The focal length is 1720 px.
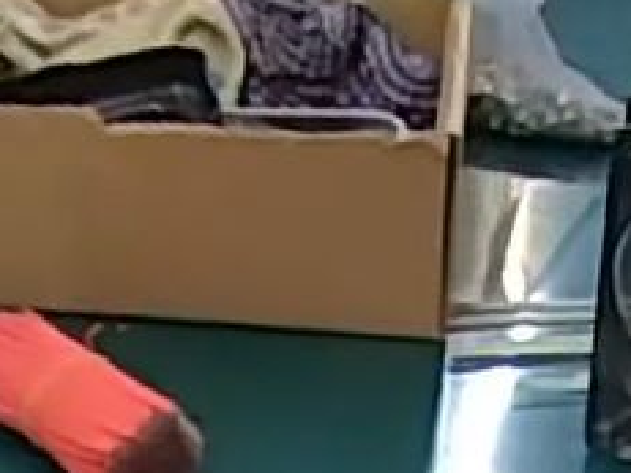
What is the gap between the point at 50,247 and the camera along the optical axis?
0.612 m

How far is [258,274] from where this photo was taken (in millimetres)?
617

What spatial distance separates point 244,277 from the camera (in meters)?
0.617

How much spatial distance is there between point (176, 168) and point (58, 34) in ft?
0.434

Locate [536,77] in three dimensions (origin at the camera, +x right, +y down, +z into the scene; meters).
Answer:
(0.101, -0.073, 0.787)

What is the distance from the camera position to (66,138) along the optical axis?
582 mm

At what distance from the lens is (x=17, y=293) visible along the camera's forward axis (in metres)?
0.628

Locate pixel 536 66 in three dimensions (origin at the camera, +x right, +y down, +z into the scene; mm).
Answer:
(100, -77, 777)

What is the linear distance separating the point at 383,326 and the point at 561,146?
0.648 ft

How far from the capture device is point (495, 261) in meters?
0.799

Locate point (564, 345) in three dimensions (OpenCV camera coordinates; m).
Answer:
(0.092, 0.040, 0.631)

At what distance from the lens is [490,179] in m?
0.762

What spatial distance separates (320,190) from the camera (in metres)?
0.591

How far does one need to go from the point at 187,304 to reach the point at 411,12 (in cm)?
17.0

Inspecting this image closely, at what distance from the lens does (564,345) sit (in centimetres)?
63.1
